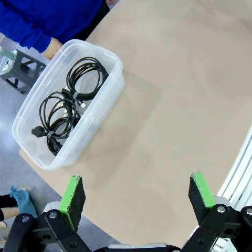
[INFO] deeper of the spot at (232, 205) and the spot at (152, 218): the spot at (232, 205)
[INFO] the bin at (110, 92) to the spot at (152, 218) dist: 13.2 in
[INFO] lens-to-bin at (110, 92) distance: 18.6 in
[INFO] distance from camera to the spot at (78, 101): 20.3 in
[INFO] the spot at (51, 123) depth from viewpoint: 22.5 in
[INFO] camera range to the spot at (1, 171): 70.9 in
